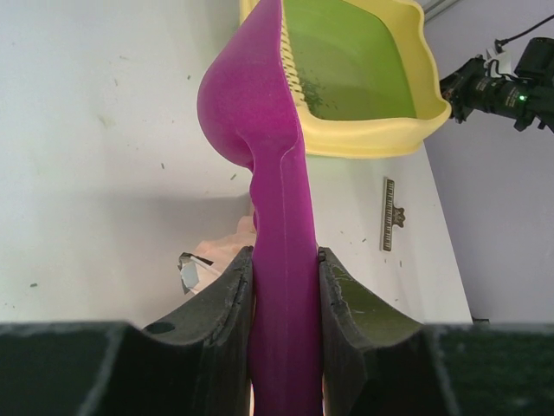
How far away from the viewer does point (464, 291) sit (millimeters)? 807 mm
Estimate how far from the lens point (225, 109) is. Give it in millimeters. 164 mm
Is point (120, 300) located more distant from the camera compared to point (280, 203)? Yes
